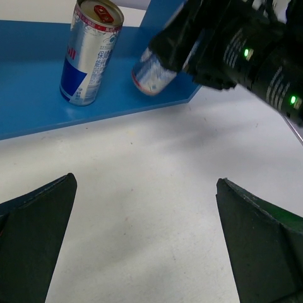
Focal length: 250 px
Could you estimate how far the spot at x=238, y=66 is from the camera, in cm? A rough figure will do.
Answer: It's 21 cm away.
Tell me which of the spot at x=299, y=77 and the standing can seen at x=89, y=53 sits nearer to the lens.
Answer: The spot at x=299, y=77, it seems.
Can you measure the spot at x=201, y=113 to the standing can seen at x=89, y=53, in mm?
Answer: Estimated: 270 mm.
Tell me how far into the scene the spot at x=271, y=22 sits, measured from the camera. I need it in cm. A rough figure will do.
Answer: About 21 cm.
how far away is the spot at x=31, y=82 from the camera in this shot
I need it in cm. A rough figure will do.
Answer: I'd estimate 34 cm.
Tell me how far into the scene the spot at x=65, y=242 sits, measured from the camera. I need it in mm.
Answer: Close to 271 mm.
